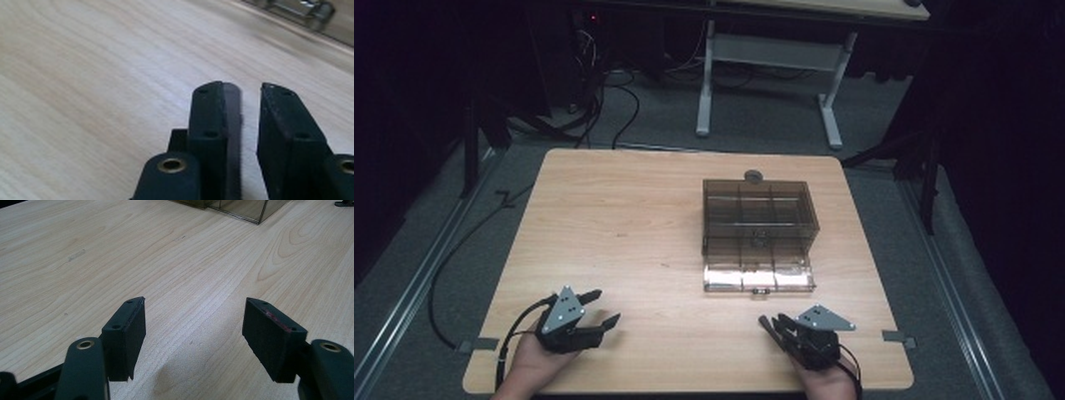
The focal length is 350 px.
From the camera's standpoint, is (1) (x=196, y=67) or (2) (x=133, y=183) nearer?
(2) (x=133, y=183)

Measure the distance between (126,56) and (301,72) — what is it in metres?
0.077

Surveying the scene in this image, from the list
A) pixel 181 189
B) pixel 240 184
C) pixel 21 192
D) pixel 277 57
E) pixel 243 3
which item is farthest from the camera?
pixel 243 3

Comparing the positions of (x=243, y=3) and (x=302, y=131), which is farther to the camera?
(x=243, y=3)

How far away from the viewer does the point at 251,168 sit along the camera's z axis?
4.23 inches

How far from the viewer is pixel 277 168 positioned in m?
0.078

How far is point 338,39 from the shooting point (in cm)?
15.1

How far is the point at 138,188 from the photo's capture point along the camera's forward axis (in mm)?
64

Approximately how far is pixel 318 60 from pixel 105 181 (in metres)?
0.101

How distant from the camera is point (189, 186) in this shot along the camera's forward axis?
0.064 m

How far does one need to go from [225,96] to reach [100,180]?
0.057m

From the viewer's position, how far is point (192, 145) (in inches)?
2.93

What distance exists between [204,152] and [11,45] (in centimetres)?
12.9

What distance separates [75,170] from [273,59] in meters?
0.093

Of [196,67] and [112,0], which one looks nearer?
[196,67]

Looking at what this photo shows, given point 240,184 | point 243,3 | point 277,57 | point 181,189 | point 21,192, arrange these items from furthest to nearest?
point 243,3 → point 277,57 → point 21,192 → point 240,184 → point 181,189

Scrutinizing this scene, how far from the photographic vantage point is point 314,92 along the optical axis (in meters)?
0.138

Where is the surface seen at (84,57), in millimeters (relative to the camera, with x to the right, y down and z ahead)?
(-40, -19, 159)

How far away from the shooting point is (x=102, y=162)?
0.424ft

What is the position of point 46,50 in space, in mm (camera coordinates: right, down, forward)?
(-58, -23, 164)

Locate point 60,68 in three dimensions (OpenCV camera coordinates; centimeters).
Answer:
(-5.0, -1.4, 15.7)

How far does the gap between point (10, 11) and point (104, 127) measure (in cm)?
8.8

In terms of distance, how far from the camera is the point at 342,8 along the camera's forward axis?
0.494ft
